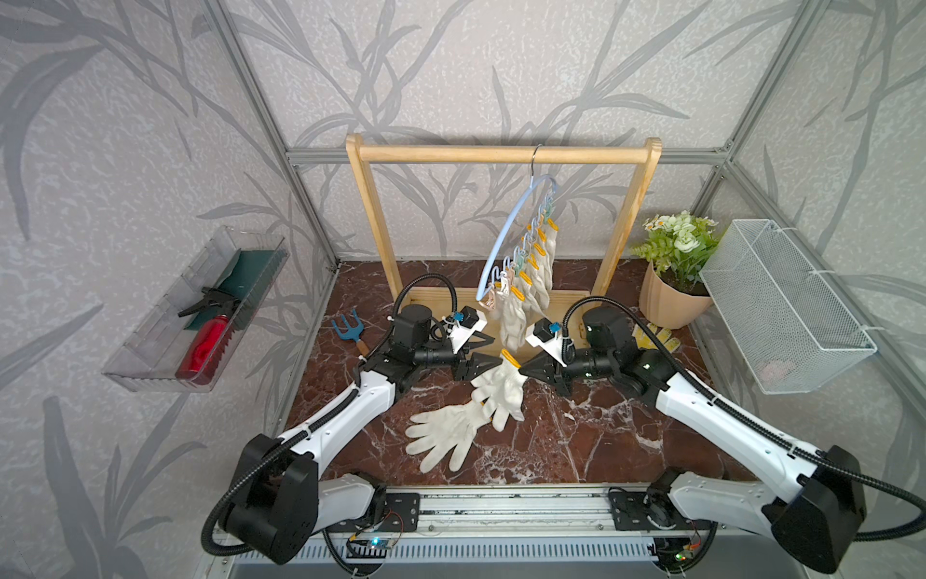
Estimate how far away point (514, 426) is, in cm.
86.8
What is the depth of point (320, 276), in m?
1.203
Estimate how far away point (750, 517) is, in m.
0.498
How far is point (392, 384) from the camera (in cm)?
58.1
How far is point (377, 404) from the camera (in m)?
0.557
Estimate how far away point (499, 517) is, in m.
0.754
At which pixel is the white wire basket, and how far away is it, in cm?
(787, 324), 64.8 cm
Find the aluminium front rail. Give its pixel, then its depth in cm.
(500, 513), 76.4 cm
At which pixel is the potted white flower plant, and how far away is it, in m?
(673, 294), 0.909 m
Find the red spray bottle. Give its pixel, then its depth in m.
(203, 358), 0.574 m
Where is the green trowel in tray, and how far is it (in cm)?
(247, 264), 78.6 cm
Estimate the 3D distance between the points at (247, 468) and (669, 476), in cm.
70.1
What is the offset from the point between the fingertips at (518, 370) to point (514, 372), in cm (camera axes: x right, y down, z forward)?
-0.7, 0.6, 0.9
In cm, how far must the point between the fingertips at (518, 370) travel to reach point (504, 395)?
7.5
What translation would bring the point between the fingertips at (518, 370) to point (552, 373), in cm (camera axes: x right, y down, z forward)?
5.9, -0.7, -5.3
